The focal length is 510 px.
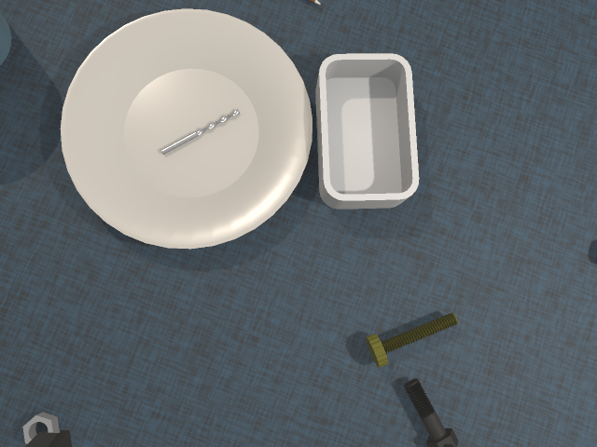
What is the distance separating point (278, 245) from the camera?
0.318m

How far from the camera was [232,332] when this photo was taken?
0.309 metres

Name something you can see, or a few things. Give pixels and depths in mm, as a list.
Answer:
- bolt (406, 338): 301 mm
- tray (366, 131): 328 mm
- plate (176, 99): 325 mm
- nut (42, 418): 290 mm

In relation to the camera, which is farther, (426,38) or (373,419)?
(426,38)

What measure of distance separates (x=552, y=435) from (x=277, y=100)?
268 mm

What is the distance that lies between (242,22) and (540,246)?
23.8 centimetres

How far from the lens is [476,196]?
32.8cm

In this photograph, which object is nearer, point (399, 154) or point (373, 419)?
point (373, 419)

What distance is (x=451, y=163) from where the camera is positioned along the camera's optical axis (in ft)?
1.086

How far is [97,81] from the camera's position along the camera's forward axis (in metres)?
0.314

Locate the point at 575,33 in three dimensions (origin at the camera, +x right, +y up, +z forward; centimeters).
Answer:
(19.0, 13.1, 34.8)

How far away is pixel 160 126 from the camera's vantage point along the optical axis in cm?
32.2

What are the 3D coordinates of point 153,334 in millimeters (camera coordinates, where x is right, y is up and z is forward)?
(-88, -68, 307)

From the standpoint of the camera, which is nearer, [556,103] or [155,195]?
[155,195]

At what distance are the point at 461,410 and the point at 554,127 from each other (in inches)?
7.66

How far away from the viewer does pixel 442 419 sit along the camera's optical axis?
30.7 cm

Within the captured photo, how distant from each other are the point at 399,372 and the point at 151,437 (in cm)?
15.3

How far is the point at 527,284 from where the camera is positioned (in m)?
0.322
